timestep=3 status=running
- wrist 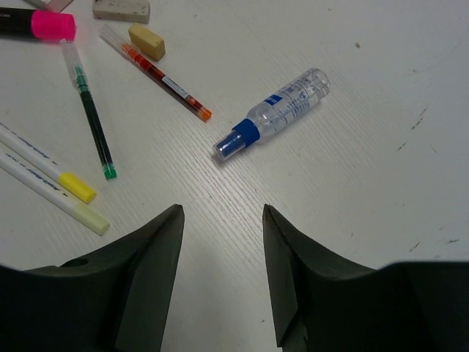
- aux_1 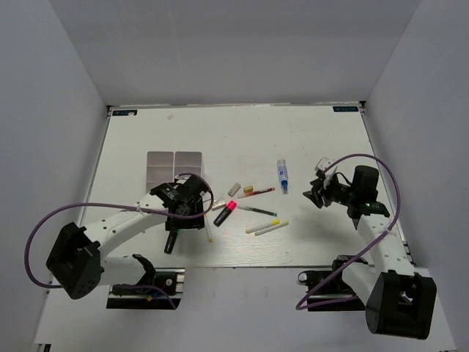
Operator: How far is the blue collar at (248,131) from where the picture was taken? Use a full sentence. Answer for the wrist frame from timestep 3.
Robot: In camera coordinates, the blue collar at (248,131) has a depth of 25.7 cm.
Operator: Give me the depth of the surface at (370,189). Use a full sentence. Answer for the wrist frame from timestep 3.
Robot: The surface at (370,189) lies at roughly 28.6 cm from the camera.
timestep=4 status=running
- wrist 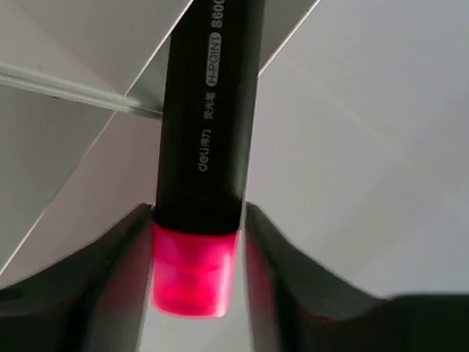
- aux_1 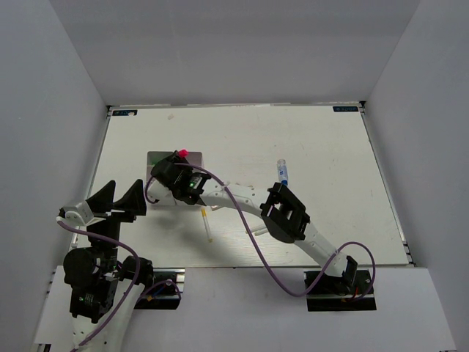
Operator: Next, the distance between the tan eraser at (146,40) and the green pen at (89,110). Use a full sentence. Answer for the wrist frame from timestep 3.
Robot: Taking depth into account, the tan eraser at (146,40) and the green pen at (89,110) are 8.5 cm apart.
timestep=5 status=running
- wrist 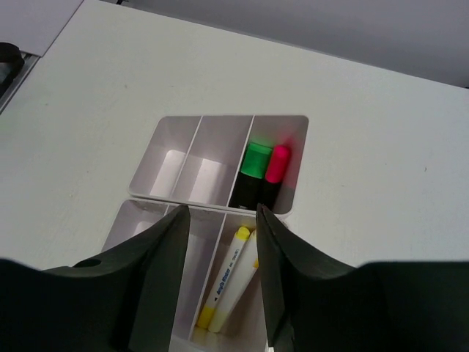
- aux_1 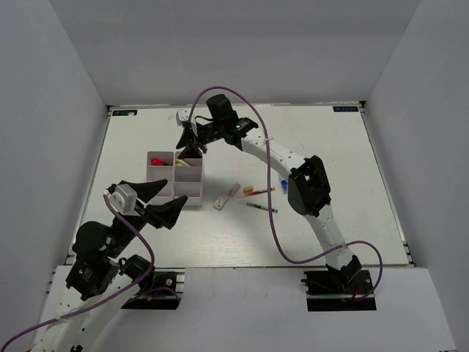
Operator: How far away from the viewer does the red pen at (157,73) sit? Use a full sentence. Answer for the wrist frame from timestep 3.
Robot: The z-distance from the camera to the red pen at (157,73) is 27.6 cm.
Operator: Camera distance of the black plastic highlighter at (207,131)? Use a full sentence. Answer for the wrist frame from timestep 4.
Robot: The camera is separated from the black plastic highlighter at (207,131) by 12.7 cm.
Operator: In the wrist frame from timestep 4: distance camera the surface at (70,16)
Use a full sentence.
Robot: The surface at (70,16) appears at a camera distance of 11.0 cm.
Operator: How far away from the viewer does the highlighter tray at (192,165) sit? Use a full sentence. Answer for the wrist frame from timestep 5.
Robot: The highlighter tray at (192,165) has a depth from the camera of 35.1 cm.
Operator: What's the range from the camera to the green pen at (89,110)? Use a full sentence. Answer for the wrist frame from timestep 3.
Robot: By my estimate, the green pen at (89,110) is 25.9 cm from the camera.
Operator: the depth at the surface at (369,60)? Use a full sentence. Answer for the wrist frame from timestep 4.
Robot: Measured from the camera, the surface at (369,60) is 49.4 cm away.
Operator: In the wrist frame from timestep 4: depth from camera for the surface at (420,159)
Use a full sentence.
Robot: The distance between the lens and the surface at (420,159) is 51.5 cm.
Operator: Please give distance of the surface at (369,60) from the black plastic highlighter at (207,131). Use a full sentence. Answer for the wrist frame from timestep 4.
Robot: The distance separating the surface at (369,60) and the black plastic highlighter at (207,131) is roughly 41.5 cm.
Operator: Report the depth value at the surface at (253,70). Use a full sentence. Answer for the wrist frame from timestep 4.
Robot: In camera coordinates, the surface at (253,70) has a depth of 12.6 cm.
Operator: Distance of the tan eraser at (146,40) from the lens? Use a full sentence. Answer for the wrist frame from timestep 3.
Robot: The tan eraser at (146,40) lies at roughly 26.9 cm from the camera.
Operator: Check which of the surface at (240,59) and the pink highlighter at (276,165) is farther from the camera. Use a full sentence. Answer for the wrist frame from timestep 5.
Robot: Between the surface at (240,59) and the pink highlighter at (276,165), the more distant from the lens is the surface at (240,59).
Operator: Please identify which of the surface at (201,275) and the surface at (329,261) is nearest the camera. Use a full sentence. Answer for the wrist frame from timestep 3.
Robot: Of the surface at (201,275) and the surface at (329,261), the shallower in depth is the surface at (329,261).
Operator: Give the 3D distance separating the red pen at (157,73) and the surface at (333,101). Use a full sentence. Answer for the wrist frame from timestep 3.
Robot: Between the red pen at (157,73) and the surface at (333,101), the distance is 18.3 cm.
